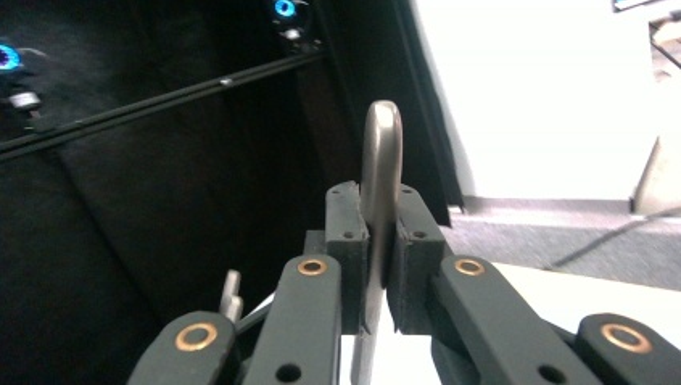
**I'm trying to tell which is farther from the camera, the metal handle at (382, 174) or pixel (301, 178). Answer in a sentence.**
Comparing how far the metal handle at (382, 174) and pixel (301, 178) are from the camera, the farther is pixel (301, 178).

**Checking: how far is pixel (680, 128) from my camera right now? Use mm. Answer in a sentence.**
Seen from the camera, pixel (680, 128) lies at a depth of 1937 millimeters.

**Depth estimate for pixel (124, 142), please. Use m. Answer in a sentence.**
Relative to the camera, pixel (124, 142) sits at a depth of 1.058 meters.

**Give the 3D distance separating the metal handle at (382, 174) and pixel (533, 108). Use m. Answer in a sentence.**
From the metal handle at (382, 174) to pixel (533, 108) it is 1.761 meters.

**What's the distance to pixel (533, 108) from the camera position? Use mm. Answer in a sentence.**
Pixel (533, 108) sits 1574 millimeters from the camera.

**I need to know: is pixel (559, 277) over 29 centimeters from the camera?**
yes

